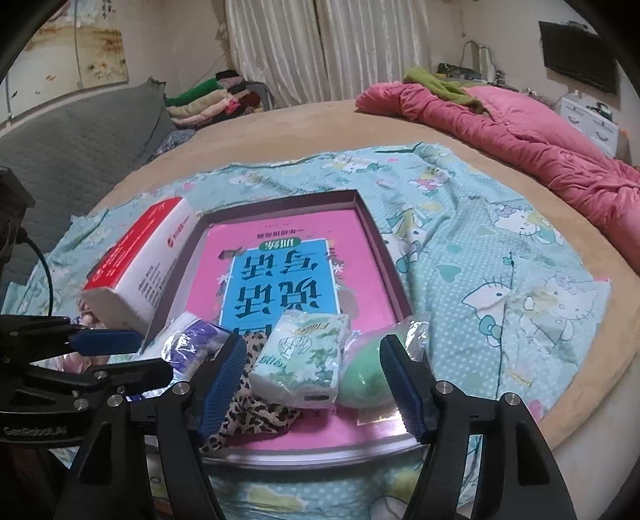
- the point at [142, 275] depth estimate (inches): 7.7
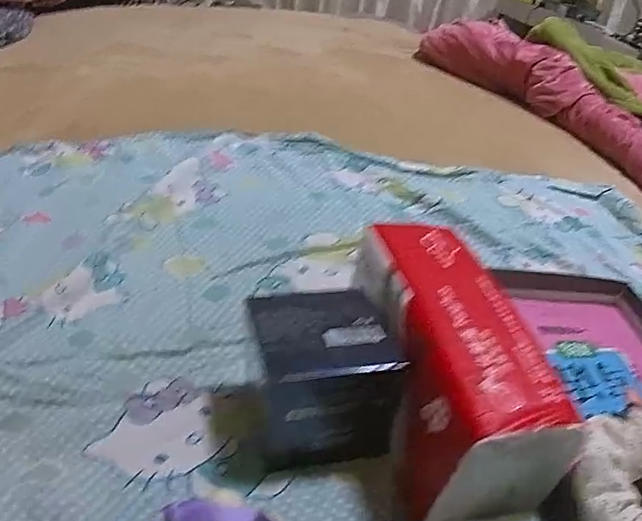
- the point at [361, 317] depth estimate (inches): 11.4
